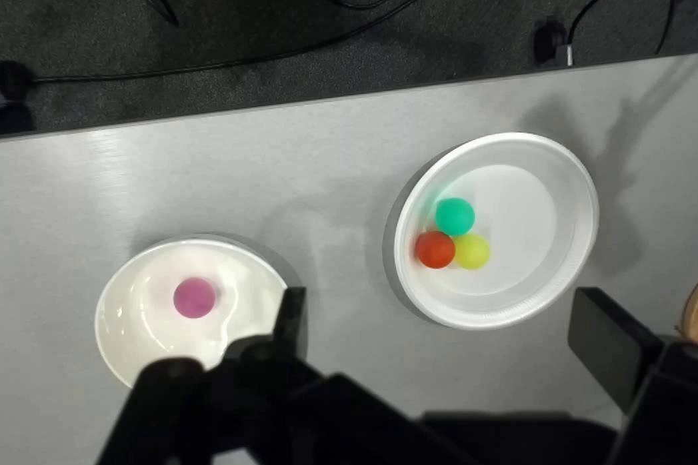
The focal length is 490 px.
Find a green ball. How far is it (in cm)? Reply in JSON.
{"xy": [455, 216], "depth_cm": 49.4}
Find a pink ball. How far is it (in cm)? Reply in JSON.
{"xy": [195, 297], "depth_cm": 47.1}
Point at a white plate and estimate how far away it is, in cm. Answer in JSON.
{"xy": [517, 230], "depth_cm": 54.0}
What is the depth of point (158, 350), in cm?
49.0
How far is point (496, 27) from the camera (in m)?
1.16
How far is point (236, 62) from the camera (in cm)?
110.0
